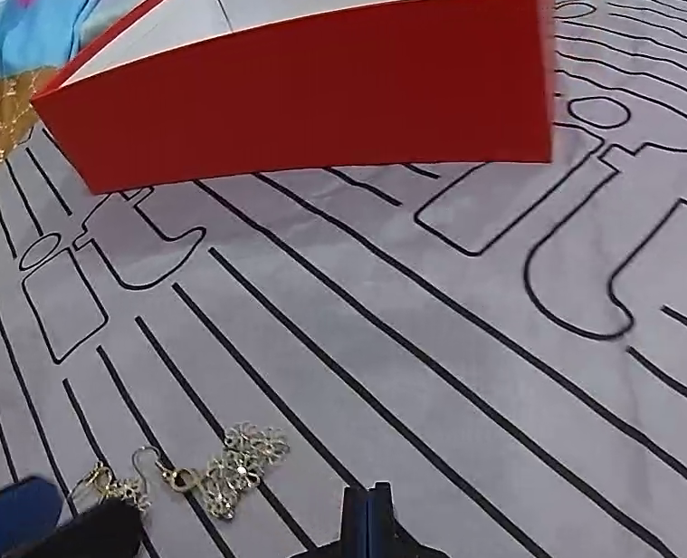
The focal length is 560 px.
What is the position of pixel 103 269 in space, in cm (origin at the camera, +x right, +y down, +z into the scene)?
(-10.3, -0.7, 22.7)

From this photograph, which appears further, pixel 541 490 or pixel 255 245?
pixel 255 245

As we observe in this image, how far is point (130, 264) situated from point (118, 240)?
24 mm

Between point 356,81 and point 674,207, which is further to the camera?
point 356,81

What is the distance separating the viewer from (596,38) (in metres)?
0.24

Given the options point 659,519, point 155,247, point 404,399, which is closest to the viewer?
point 659,519

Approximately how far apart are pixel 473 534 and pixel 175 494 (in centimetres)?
8.4

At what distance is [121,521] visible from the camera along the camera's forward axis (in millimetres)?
129

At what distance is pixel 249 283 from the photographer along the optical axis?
19.1 centimetres

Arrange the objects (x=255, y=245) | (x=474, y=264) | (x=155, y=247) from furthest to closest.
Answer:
(x=155, y=247) > (x=255, y=245) > (x=474, y=264)

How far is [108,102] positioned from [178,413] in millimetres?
142

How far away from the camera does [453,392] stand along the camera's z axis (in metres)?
0.14

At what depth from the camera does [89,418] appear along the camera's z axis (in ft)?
0.57

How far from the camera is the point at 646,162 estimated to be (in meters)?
0.18

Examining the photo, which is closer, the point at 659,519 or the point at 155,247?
the point at 659,519

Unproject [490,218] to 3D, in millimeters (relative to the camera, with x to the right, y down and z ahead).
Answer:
(47, -20, 178)

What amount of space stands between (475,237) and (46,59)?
0.47 metres

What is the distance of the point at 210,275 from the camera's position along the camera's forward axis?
200 mm

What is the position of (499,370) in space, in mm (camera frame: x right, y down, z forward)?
(41, 23, 142)

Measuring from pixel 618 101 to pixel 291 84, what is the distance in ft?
0.42

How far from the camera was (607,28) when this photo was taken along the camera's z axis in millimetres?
249

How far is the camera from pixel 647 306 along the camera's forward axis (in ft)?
0.46
